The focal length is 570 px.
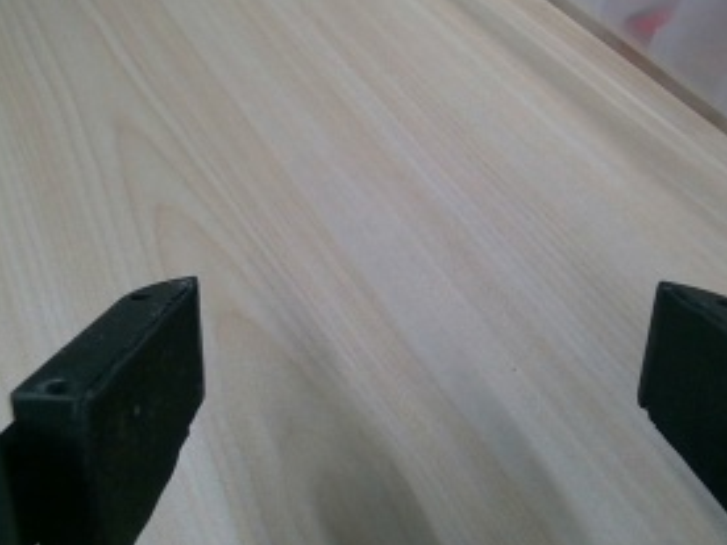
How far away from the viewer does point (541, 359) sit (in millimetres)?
142

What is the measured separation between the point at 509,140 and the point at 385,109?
0.042 m

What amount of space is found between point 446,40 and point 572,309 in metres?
0.111

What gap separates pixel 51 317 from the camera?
0.514 feet

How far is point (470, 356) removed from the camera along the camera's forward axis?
0.471 feet

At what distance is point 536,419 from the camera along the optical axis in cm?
13.4

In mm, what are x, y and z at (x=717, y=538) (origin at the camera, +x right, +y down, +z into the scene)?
(75, 56, 120)

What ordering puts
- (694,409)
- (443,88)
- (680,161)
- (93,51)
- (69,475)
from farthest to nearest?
1. (93,51)
2. (443,88)
3. (680,161)
4. (694,409)
5. (69,475)

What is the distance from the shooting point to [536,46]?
0.200 metres

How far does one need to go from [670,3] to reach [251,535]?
0.595 ft

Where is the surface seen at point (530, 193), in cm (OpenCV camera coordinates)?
(4.9, -2.3, 16.8)

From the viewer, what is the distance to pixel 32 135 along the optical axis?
0.193m

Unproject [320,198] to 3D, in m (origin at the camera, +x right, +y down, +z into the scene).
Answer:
(-0.013, -0.022, 0.172)

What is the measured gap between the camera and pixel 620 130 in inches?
7.00

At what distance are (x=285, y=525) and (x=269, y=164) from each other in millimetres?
105

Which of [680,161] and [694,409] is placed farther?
[680,161]

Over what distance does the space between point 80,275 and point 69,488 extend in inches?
4.47

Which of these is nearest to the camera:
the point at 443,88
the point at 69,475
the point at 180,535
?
the point at 69,475

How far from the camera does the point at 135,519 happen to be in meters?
0.072

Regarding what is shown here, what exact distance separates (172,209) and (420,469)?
10.5 cm

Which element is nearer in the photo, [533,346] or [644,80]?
[533,346]

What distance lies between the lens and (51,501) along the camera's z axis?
6.4 cm

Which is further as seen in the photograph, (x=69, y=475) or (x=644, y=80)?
(x=644, y=80)
